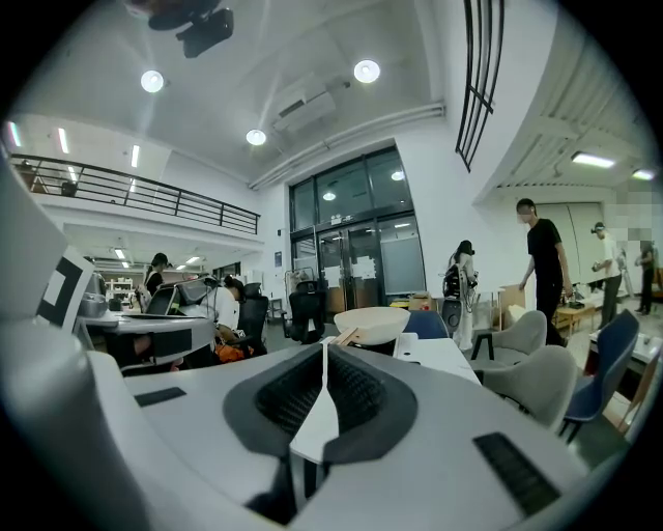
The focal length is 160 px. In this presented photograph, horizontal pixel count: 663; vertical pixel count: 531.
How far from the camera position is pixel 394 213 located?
125.07 inches

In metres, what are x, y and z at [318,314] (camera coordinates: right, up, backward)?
(-0.132, -0.587, -1.957)

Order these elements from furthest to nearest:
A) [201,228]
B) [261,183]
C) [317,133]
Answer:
[261,183] → [317,133] → [201,228]

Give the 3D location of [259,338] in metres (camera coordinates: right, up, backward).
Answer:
(-0.645, -0.649, -1.321)

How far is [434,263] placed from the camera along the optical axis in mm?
2613

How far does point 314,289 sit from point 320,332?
553 millimetres

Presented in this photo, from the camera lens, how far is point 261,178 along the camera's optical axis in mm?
4412

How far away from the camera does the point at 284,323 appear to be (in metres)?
2.044

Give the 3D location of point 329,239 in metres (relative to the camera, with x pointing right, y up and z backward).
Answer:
(0.028, 0.768, -3.977)

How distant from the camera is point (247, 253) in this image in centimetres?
501.1

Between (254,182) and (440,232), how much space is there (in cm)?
546.6

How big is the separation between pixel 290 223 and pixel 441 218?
3.943 meters

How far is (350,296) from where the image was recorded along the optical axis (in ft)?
11.842

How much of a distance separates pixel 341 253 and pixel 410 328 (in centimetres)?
289.2

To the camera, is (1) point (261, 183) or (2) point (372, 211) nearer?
(2) point (372, 211)

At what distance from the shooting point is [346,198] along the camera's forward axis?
3895 millimetres

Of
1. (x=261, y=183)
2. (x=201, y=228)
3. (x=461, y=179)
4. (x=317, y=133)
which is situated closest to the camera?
(x=461, y=179)

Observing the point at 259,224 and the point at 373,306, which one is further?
the point at 259,224

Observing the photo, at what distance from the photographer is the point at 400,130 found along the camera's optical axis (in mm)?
2879

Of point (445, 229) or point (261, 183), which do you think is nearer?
point (445, 229)

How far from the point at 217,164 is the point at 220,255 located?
9.618ft

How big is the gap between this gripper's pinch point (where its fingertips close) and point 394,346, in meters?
0.547

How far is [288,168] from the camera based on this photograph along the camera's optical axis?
162.10 inches

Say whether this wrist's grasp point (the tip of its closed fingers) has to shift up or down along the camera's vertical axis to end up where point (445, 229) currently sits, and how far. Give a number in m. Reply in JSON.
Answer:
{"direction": "up", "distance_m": 0.792}

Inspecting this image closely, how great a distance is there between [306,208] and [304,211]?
3.57 inches

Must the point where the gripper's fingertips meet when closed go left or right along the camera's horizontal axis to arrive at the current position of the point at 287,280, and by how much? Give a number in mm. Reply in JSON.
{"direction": "left", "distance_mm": 1101}

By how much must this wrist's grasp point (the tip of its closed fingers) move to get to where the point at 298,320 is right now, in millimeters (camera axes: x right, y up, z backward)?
(-364, -592, -1761)
